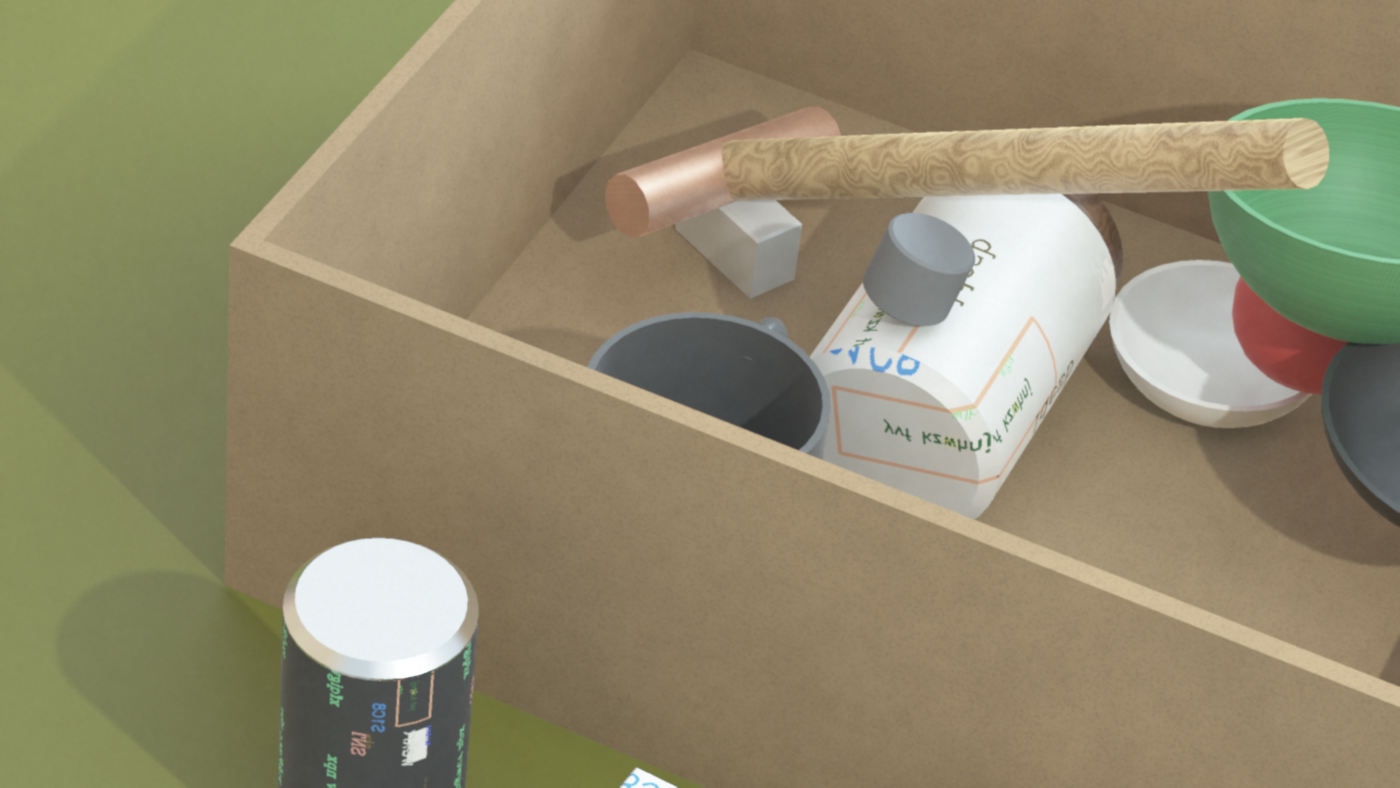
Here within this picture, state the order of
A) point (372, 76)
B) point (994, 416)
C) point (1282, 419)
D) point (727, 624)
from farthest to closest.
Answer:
point (372, 76)
point (1282, 419)
point (994, 416)
point (727, 624)

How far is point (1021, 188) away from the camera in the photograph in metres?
1.50

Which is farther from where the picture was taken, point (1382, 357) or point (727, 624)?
point (1382, 357)

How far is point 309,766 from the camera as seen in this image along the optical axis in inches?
53.23

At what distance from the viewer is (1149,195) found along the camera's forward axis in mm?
1702

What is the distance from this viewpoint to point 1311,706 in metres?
1.29

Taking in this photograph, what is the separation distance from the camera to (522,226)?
164.3 cm

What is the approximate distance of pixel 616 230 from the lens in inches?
65.76

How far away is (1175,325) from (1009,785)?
12.95 inches

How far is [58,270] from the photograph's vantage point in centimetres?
162.4

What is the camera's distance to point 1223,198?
1.48 m

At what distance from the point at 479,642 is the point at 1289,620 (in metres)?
0.32

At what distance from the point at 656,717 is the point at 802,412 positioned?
0.13m

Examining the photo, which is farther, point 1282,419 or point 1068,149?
point 1282,419

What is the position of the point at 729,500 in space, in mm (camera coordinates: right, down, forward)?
(10, 36, 1352)

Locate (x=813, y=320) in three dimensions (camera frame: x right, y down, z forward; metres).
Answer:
(0.047, -0.030, 1.640)

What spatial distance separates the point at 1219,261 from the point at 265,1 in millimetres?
445
